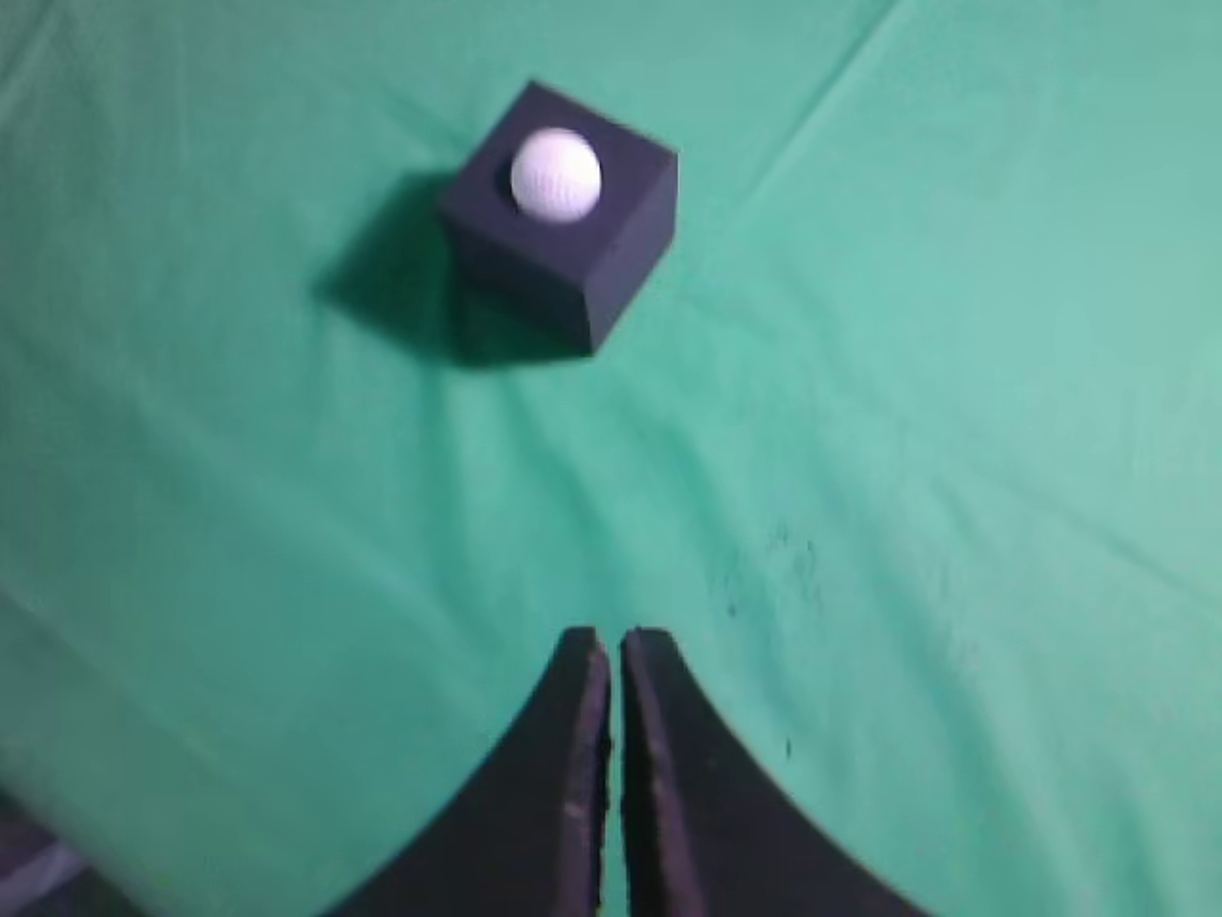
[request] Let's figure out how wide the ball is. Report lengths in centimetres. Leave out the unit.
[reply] 4.0
